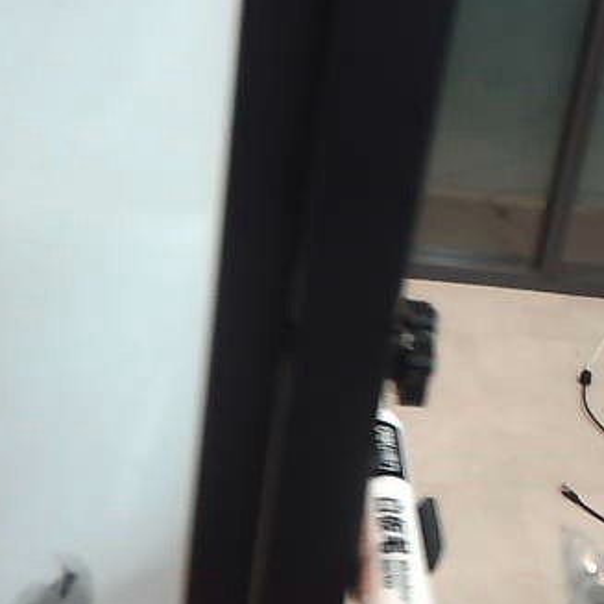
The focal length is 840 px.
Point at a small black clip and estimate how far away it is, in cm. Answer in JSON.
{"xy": [414, 346], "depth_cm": 18.0}
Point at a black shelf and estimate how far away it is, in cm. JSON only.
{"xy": [335, 370], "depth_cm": 16.8}
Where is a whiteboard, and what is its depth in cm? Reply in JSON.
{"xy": [12, 185], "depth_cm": 16.1}
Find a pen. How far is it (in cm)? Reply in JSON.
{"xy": [399, 571], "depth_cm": 18.5}
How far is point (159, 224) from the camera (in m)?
0.167
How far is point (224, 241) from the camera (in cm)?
16.7
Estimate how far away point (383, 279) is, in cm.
16.1
